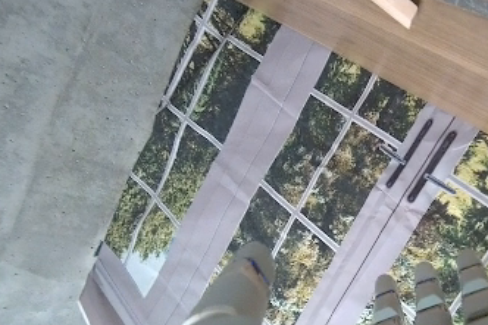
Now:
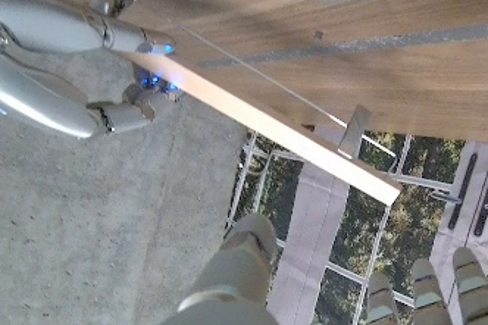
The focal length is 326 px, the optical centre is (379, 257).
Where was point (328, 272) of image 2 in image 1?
[260, 191]
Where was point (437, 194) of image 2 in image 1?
[385, 148]
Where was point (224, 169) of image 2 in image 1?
[168, 37]
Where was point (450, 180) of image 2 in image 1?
[401, 138]
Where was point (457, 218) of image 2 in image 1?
[397, 178]
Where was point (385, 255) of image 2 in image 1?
[321, 192]
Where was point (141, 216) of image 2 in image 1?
[52, 59]
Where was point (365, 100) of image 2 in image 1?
[333, 19]
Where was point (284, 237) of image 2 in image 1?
[222, 139]
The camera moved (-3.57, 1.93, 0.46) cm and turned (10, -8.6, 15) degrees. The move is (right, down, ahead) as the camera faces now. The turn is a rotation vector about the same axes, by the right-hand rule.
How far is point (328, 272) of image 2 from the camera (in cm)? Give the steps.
Match in image 1: (260, 191)
Lens distortion: small, but non-square pixels can throw off triangulation
Depth by eye: about 68.1 cm
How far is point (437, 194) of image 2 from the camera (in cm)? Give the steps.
Match in image 1: (385, 148)
Lens distortion: small, but non-square pixels can throw off triangulation
Depth by eye: about 56.4 cm
